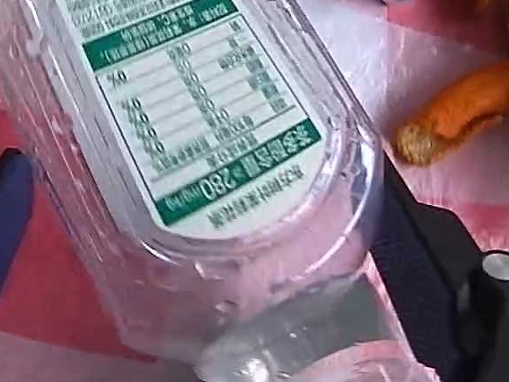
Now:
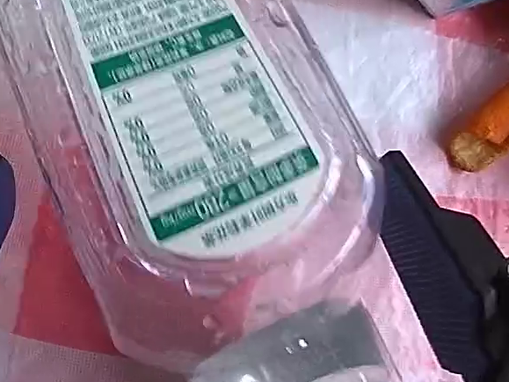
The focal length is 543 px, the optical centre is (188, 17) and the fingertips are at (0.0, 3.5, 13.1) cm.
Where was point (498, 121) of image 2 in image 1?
[450, 114]
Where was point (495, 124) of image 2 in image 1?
[446, 118]
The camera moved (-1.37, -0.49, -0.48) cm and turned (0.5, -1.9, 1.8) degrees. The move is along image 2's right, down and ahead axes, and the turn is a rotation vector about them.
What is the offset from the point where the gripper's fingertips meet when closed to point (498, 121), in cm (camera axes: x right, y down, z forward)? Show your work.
Match in image 1: (450, 114)
Lens distortion: too large to triangulate
Estimated depth ≈ 14.5 cm
Right of the camera ≈ 9.5 cm
Down from the camera ≈ 3.2 cm
From the fingertips = (right, down, depth) - fingertips = (9.5, 3.2, 14.5) - (0.0, 3.5, 13.1) = (9.5, -0.3, 1.4) cm
Between the fingers? no
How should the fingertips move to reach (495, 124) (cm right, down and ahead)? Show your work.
Match in image 1: (446, 118)
Lens distortion: too large to triangulate
Estimated depth ≈ 14.4 cm
Right of the camera ≈ 9.3 cm
Down from the camera ≈ 3.3 cm
From the fingertips = (right, down, depth) - fingertips = (9.3, 3.3, 14.4) - (0.0, 3.5, 13.1) = (9.3, -0.2, 1.3) cm
Between the fingers? no
